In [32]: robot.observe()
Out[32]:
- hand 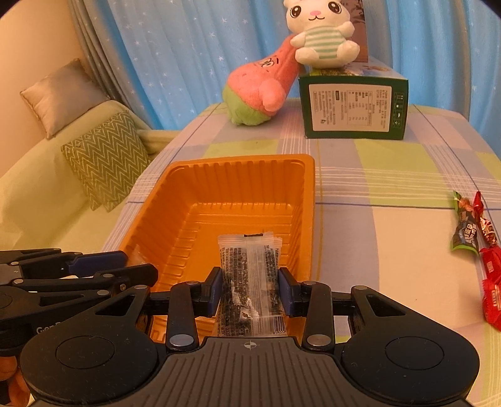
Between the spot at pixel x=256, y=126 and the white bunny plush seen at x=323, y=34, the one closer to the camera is the white bunny plush seen at x=323, y=34.
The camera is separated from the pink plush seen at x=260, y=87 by 427 mm.
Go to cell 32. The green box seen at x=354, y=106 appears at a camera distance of 356 mm.
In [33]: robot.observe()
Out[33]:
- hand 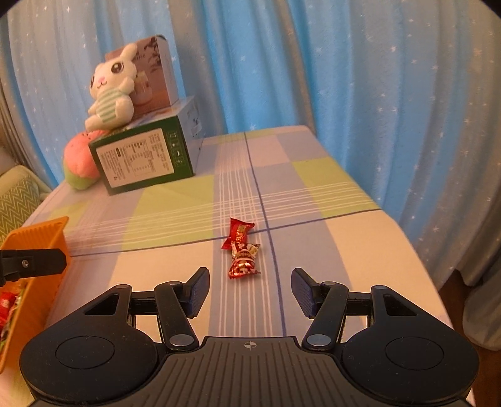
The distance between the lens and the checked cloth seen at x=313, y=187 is 361 mm.
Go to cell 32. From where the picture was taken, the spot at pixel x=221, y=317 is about 125 mm away.
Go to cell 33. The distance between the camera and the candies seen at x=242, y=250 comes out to 261 mm.
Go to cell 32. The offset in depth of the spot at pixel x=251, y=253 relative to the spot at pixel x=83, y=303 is 61 mm.
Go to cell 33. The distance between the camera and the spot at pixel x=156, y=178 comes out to 436 mm.
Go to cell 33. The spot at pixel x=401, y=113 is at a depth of 531 mm.
